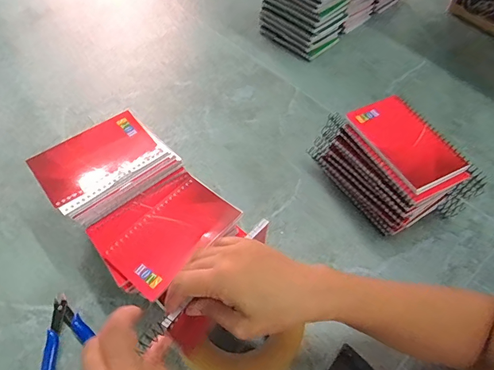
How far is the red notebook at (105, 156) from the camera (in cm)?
45.4
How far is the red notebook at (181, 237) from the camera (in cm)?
42.1
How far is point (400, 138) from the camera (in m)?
0.463
